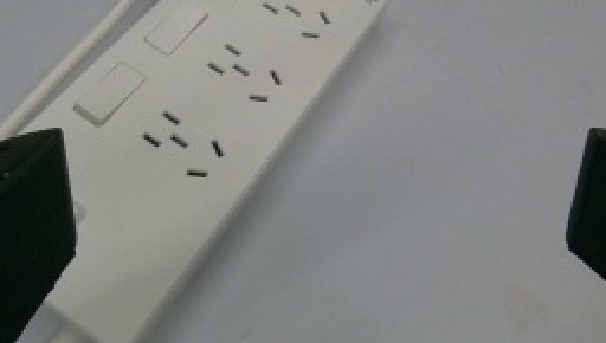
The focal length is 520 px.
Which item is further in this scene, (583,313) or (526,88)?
(526,88)

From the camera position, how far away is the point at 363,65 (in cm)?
26.8

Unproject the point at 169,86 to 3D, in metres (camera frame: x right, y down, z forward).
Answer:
(-0.057, -0.036, 0.214)

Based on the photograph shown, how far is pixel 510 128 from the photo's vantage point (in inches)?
10.78

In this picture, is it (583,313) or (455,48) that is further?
(455,48)

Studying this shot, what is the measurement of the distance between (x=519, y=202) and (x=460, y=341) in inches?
3.04

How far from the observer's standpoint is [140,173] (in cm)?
19.8

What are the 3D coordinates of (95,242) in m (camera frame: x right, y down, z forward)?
(-0.076, 0.026, 0.186)

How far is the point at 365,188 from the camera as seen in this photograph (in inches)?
9.54

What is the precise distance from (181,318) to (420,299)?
0.102 metres

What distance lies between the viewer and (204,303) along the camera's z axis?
0.209m

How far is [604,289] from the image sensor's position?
25.1 centimetres

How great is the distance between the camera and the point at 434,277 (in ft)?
0.768

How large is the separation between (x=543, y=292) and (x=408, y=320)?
69 millimetres

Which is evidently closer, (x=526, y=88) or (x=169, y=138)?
(x=169, y=138)

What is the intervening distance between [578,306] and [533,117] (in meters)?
0.099

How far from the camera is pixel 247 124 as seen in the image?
216 mm
